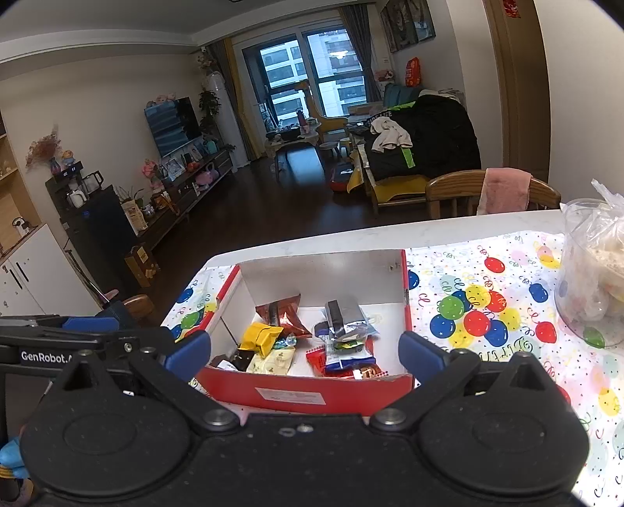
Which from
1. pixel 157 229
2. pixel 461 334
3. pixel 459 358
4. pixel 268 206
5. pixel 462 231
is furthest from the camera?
pixel 268 206

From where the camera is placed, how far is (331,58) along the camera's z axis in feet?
12.843

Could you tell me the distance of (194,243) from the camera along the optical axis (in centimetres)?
265.1

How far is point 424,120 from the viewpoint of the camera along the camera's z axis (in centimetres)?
165.3

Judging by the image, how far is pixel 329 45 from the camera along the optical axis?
377.9 centimetres

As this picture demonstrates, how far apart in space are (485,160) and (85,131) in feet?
11.698

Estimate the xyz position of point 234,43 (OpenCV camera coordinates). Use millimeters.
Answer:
(-1232, -3819, 3802)

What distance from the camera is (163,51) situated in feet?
9.535

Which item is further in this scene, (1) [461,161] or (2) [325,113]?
(2) [325,113]

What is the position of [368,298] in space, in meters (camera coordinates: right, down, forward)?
(0.103, 0.054, 0.475)

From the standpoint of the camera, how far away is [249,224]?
2.682 m

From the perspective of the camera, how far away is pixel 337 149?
403.1 centimetres

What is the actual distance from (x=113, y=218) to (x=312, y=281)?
89.57 inches

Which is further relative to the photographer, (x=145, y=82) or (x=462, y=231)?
(x=145, y=82)

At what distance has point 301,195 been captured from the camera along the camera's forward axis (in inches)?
116.25

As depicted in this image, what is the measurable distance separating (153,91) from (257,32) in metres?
2.169

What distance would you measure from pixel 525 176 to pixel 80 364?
0.972 meters

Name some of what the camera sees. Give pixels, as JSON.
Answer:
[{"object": "plastic-bagged container", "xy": [593, 273]}]
